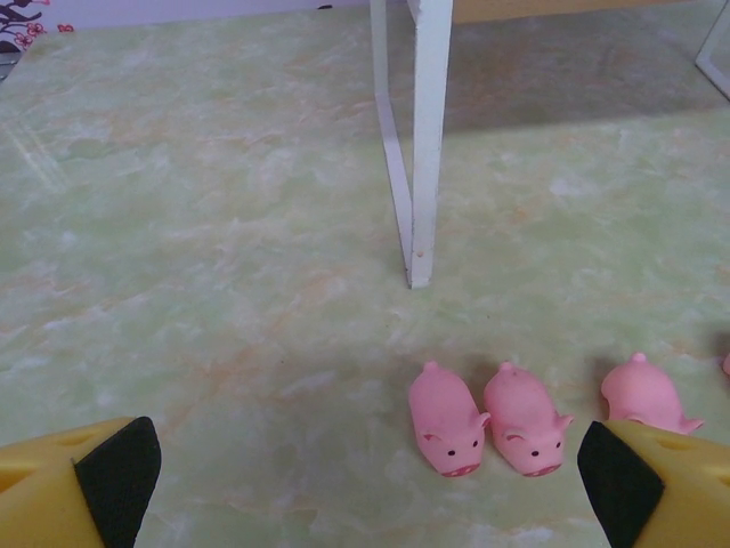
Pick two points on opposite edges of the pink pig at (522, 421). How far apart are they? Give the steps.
True size ≈ 3.3 cm
Edges: (495, 446), (550, 397)
Apparent size = √((550 − 495)² + (446 − 397)²) = 74 px
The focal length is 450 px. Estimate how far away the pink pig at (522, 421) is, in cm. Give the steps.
Distance from the camera = focal length × true size ÷ apparent size = 450 × 3.3 ÷ 74 = 20.1 cm
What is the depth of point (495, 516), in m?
0.196
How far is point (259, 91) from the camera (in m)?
0.398
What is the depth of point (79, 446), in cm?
7.5
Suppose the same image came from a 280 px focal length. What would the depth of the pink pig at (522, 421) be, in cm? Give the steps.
Distance from the camera = focal length × true size ÷ apparent size = 280 × 3.3 ÷ 74 = 12.5 cm
